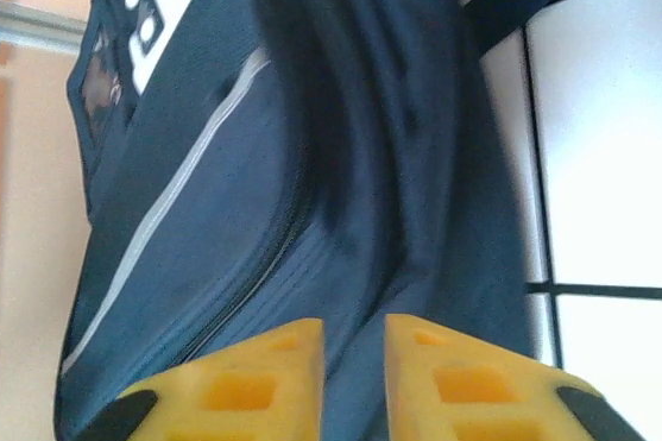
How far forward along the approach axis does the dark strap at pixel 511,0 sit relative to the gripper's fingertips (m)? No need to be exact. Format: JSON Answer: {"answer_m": 0.12}
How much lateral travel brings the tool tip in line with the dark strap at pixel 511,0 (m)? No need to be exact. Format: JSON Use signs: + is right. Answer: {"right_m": 0.06}
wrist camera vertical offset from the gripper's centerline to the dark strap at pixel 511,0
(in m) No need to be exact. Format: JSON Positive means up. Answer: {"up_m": 0.05}
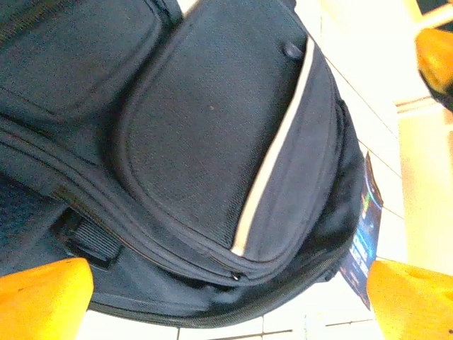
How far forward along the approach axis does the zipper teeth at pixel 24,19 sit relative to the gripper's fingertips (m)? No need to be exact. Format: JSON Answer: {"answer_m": 0.07}
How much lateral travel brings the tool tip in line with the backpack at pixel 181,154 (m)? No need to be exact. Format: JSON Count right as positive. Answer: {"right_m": -0.03}
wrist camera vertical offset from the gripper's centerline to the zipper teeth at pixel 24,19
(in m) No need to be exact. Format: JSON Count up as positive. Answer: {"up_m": 0.08}
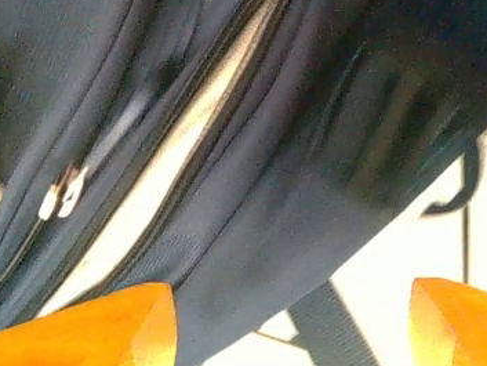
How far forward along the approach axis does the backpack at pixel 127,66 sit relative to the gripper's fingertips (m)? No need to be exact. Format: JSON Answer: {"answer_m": 0.10}
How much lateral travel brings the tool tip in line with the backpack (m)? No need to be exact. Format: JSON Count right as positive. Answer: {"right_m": -0.05}
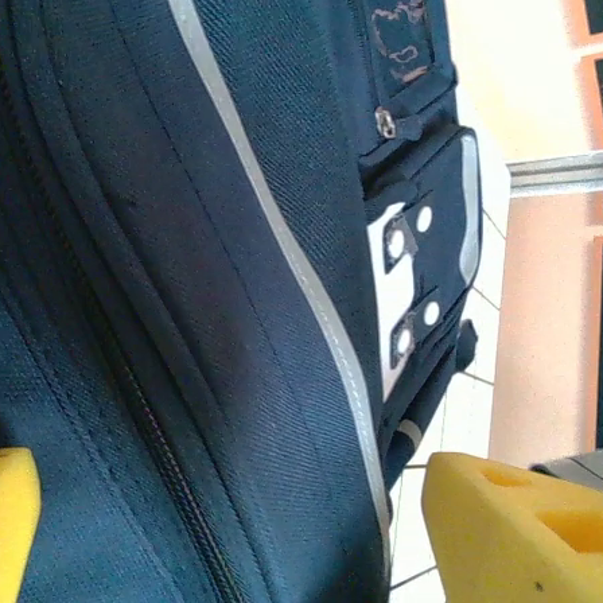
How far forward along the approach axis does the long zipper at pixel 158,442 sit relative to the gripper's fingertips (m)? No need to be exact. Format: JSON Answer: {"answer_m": 0.01}
